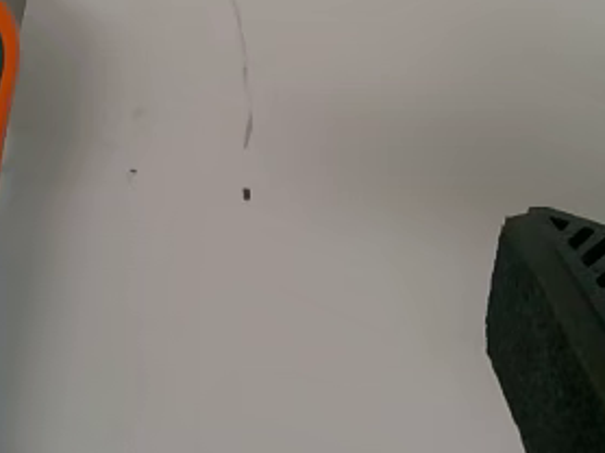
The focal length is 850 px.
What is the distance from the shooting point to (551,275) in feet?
0.334

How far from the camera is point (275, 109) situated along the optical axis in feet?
1.461

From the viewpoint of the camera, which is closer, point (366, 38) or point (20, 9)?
point (366, 38)

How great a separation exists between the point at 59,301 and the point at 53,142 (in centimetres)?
8.3

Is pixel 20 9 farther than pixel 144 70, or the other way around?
pixel 20 9

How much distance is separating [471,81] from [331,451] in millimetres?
213

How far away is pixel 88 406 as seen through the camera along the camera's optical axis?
14.88 inches

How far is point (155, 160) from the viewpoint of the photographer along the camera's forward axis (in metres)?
0.424

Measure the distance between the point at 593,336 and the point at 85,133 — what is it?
364 mm

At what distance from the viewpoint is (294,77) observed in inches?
17.89

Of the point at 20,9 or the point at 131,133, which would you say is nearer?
the point at 131,133

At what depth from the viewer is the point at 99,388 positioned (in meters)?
0.381

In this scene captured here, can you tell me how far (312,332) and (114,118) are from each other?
0.147 m

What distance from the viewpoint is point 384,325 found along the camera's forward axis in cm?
41.3

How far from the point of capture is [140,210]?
0.414 metres

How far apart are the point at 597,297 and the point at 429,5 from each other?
0.413 meters

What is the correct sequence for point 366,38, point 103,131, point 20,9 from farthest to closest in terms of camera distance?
point 20,9 → point 366,38 → point 103,131

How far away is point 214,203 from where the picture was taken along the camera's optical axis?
421mm

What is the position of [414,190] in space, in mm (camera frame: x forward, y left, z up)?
(442, -57, 19)

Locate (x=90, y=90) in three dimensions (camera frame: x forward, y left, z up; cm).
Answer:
(43.2, 11.1, 7.1)

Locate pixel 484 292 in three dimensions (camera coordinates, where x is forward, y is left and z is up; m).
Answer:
(0.427, -0.088, -0.032)

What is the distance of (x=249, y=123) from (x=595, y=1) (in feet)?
0.742

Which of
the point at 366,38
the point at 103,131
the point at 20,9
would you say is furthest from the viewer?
the point at 20,9
